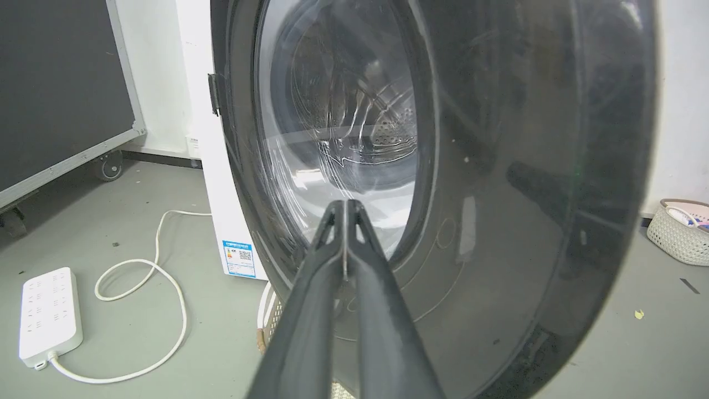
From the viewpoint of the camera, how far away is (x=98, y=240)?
772 mm

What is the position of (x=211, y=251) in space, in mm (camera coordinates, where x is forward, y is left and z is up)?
(766, 401, -168)

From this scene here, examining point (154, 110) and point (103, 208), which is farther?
point (154, 110)

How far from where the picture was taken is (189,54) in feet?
1.337

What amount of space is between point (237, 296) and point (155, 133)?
882 millimetres

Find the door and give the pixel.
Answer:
(498, 194)

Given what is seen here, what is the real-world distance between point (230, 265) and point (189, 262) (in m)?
0.173

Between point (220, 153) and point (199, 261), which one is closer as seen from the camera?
point (220, 153)

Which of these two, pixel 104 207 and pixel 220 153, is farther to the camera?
pixel 104 207

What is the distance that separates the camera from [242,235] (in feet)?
1.936

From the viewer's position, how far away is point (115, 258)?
2.359 ft

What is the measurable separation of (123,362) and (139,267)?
0.266 meters

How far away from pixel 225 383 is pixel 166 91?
1.036 meters

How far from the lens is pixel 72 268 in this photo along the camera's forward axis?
67.8 centimetres

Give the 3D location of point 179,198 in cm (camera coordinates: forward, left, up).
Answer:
(98.1, 63.2, -1.8)

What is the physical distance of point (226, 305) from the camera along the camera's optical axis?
627 millimetres

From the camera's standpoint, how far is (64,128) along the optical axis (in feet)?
2.575

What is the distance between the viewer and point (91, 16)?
0.799 meters
